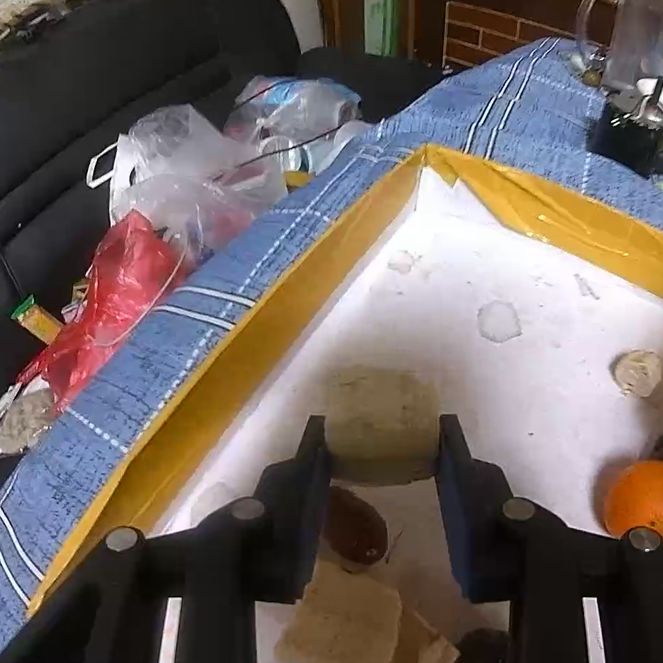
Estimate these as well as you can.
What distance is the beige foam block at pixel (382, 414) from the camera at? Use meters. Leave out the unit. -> 0.107
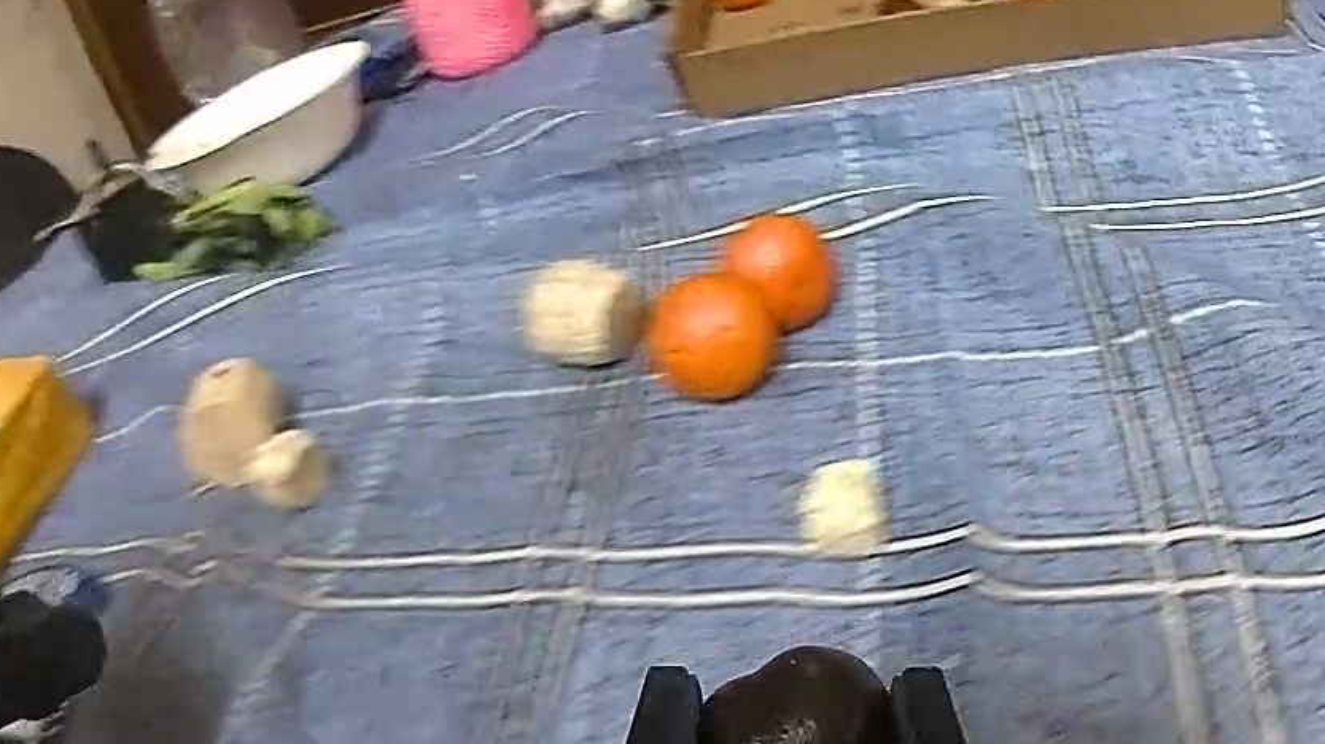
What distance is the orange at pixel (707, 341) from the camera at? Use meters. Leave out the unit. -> 0.263
